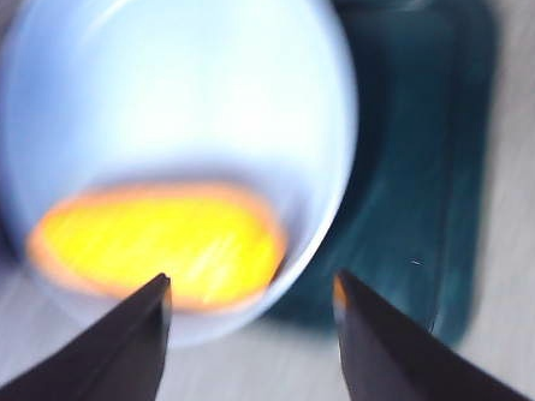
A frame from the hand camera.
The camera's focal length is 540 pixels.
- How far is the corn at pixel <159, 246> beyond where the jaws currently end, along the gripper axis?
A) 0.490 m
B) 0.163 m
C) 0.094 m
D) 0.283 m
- C)
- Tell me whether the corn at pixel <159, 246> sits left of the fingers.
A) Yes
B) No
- A)
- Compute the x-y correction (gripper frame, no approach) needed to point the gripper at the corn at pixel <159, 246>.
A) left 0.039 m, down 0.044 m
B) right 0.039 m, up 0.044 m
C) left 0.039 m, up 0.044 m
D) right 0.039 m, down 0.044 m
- A)
